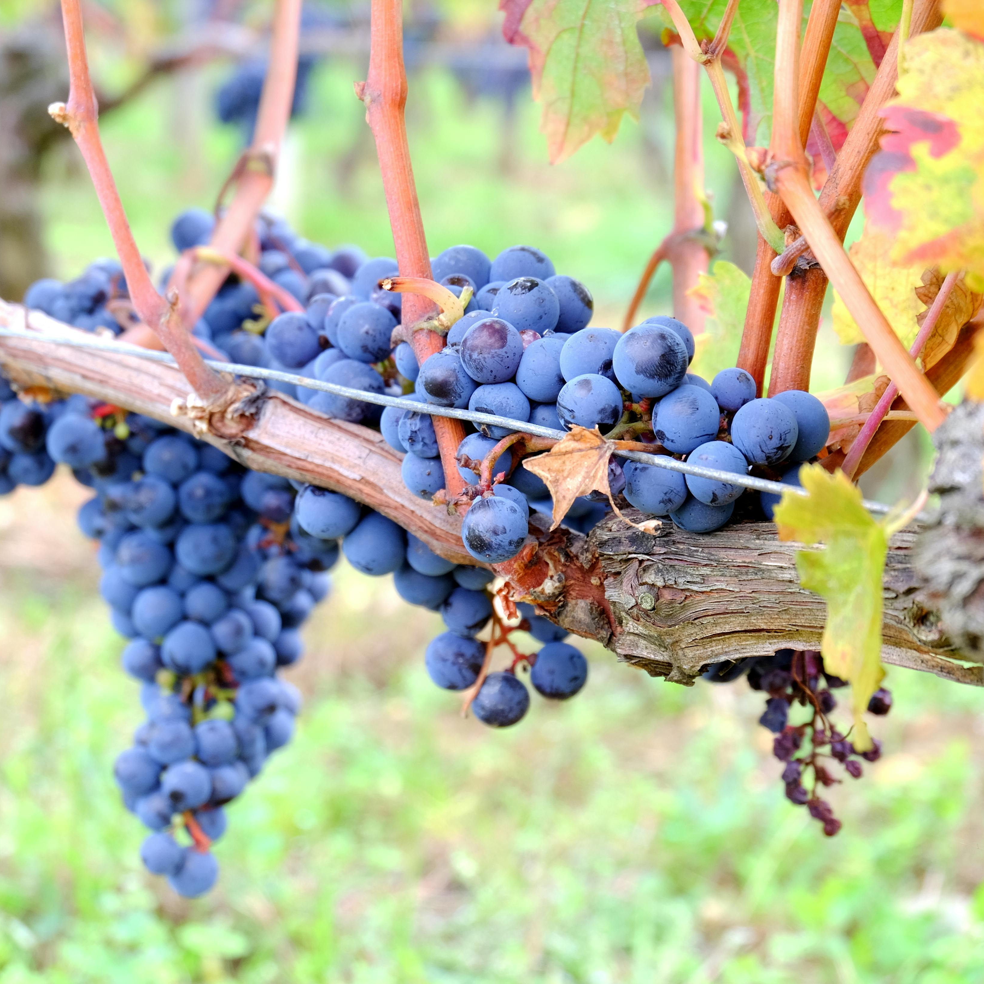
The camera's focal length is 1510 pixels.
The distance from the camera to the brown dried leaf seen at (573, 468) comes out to 28.6 centimetres.
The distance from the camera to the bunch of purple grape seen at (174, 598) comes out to 42.1 centimetres.
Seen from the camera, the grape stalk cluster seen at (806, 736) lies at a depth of 36.3 centimetres.
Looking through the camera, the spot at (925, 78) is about 25.6 centimetres away.
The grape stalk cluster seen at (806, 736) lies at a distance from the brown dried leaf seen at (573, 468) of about 11.7 centimetres.
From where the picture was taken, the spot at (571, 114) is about 38.6 centimetres away.
